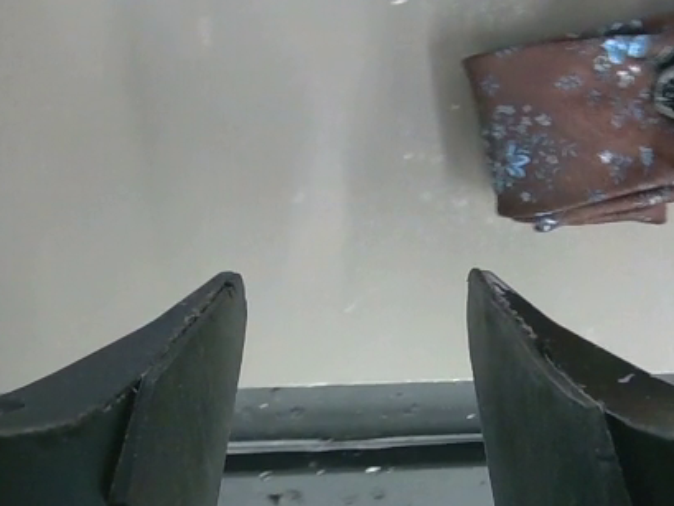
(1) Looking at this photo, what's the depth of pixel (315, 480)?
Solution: 27.1 centimeters
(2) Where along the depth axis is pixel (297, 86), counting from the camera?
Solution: 21.1 centimeters
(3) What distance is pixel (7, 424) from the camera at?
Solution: 6.5 centimeters
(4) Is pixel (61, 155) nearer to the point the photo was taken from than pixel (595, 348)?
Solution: Nope
